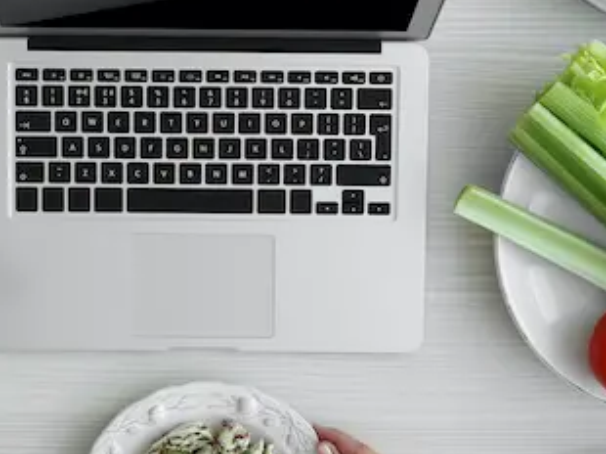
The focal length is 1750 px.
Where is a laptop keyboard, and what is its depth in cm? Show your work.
Pixel: (204, 141)
Edges: (16, 141), (391, 141)
Apparent size = 391 - 16 = 375 px
Real size ≈ 27.5 cm
Depth = focal length × real size / apparent size = 1750 × 27.5 / 375 = 128.3 cm
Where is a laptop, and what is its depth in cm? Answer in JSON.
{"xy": [204, 141], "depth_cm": 128.7}
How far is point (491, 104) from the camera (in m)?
1.31
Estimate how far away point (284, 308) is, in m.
1.30
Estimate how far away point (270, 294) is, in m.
1.30
